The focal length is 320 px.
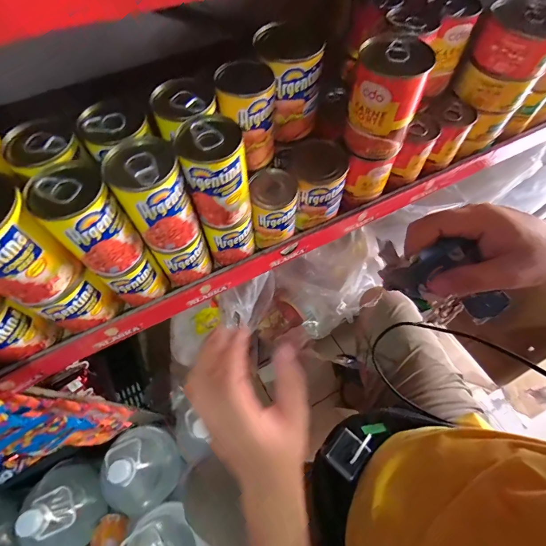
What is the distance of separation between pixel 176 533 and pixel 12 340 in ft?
1.87

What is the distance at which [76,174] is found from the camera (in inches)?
9.16

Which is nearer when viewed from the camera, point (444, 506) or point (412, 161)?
point (444, 506)

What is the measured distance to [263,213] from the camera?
33.7 cm

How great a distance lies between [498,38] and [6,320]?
0.55m

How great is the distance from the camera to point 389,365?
0.62 meters

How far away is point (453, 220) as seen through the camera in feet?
0.88

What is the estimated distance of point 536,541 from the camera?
25.7 cm

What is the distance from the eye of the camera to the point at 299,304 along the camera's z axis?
789 mm

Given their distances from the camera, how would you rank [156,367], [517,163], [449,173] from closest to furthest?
[449,173], [517,163], [156,367]

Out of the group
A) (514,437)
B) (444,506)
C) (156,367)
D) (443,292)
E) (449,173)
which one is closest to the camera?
(443,292)

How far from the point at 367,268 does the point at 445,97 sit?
0.39 meters

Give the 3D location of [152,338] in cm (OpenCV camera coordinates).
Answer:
(-35.4, 19.2, 94.4)

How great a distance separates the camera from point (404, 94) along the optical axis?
0.938ft

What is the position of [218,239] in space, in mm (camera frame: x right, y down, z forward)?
(-56, -35, 332)

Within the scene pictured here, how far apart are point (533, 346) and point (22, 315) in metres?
1.42

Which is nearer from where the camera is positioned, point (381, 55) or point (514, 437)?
point (381, 55)

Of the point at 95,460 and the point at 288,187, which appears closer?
the point at 288,187

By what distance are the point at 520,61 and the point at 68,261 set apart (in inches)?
19.08

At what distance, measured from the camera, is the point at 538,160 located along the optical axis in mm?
699

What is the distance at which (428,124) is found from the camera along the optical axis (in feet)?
1.23

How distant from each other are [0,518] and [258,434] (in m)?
0.80

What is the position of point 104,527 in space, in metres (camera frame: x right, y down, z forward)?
(-0.336, 0.505, 0.639)
